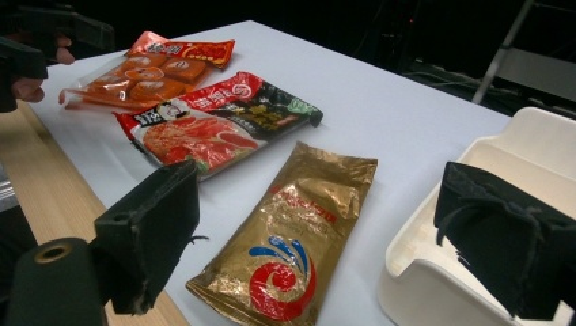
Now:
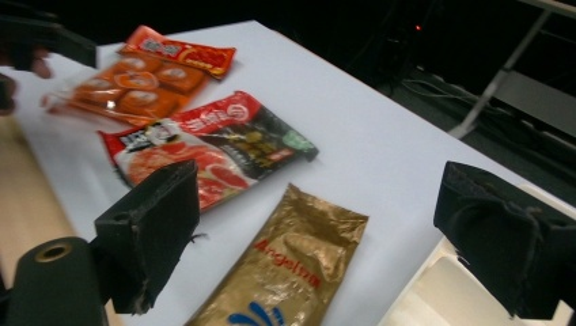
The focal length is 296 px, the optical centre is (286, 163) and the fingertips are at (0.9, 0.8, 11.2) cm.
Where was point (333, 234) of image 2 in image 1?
[345, 178]
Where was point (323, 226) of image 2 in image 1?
[334, 173]
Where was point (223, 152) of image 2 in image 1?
[231, 121]
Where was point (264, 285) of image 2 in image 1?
[281, 223]
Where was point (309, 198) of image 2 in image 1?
[317, 153]
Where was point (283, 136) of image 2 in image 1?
[287, 105]
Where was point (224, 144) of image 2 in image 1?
[232, 116]
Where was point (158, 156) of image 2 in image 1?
[170, 129]
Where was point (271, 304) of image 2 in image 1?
[290, 237]
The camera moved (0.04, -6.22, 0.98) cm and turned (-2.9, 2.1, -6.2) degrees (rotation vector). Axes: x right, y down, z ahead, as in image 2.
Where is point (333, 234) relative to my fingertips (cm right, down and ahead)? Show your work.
Match in image 1: (345, 178)
Lens distortion: small
Without the rotation = (345, 178) rotated by (2.9, -2.1, 6.2) degrees = (333, 169)
Parallax in y = 169 - 234 = -65 px
Pixels from centre = 169 - 163 = 6 px
Depth = (focal length × move down - pixels from centre × move ahead) / parallax = (296 × (-6.22) - 6 × 0.98) / (-65) = (-1841.12 - 5.88) / (-65) = -1847 / (-65) = 28.4 cm
Right of the camera = (x - centre x) × depth / focal length = (333 - 286) × 28.4 / 296 = 4.5 cm
Down from the camera = (y - centre y) × depth / focal length = (234 - 163) × 28.4 / 296 = 6.8 cm
Offset = (right, down, depth) - fingertips = (4.5, 6.8, 28.4) - (0.9, 0.8, 11.2) = (3.6, 6.0, 17.2) cm
Would closing now pinch that exact spot? no
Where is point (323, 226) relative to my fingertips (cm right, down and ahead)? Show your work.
Match in image 1: (334, 173)
Lens distortion: small
Without the rotation = (334, 173) rotated by (2.9, -2.1, 6.2) degrees = (322, 163)
Parallax in y = 163 - 226 = -63 px
Pixels from centre = 163 - 163 = 0 px
Depth = (focal length × move down - pixels from centre × move ahead) / parallax = (296 × (-6.22) - 0 × 0.98) / (-63) = (-1841.12 - 0) / (-63) = -1841.12 / (-63) = 29.2 cm
Right of the camera = (x - centre x) × depth / focal length = (323 - 286) × 29.2 / 296 = 3.6 cm
Down from the camera = (y - centre y) × depth / focal length = (226 - 163) × 29.2 / 296 = 6.2 cm
Offset = (right, down, depth) - fingertips = (3.6, 6.2, 29.2) - (0.9, 0.8, 11.2) = (2.7, 5.4, 18.0) cm
Would closing now pinch that exact spot? no
